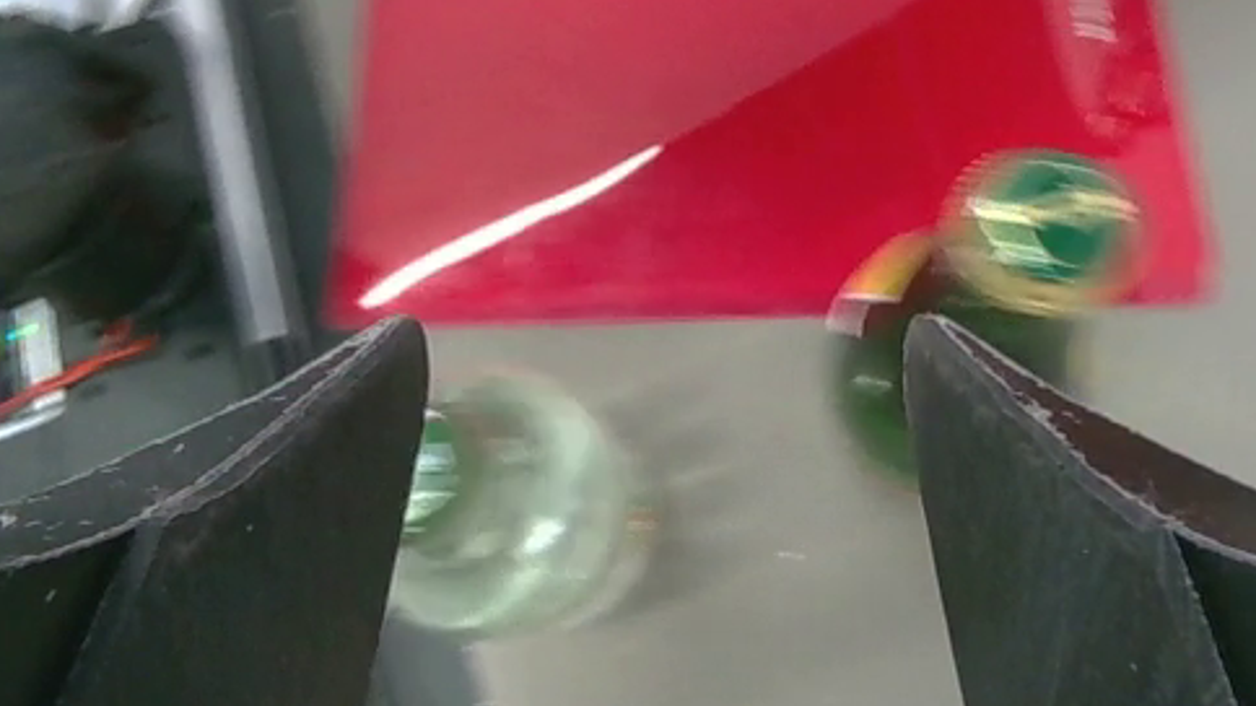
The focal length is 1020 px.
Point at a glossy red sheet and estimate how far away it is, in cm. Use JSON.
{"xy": [720, 42], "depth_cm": 39.8}
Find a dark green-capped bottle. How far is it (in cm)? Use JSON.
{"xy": [1031, 253], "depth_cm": 17.2}
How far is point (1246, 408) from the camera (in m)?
0.335
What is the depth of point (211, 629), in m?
0.081
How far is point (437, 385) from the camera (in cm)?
36.4
